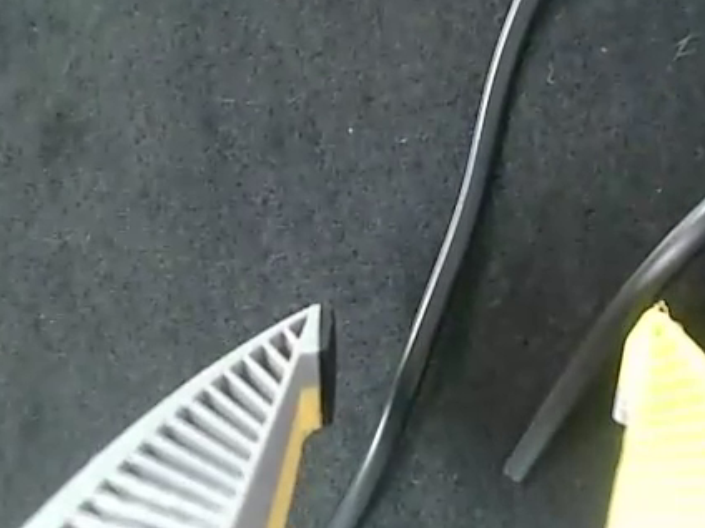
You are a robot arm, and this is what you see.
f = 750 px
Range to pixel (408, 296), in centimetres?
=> approx. 15.0 centimetres
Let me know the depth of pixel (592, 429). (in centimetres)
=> approx. 13.8 centimetres
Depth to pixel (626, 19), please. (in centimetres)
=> approx. 13.9 centimetres
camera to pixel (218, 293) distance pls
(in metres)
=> approx. 0.164 metres
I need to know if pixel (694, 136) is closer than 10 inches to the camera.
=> yes
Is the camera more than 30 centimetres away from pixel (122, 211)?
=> no
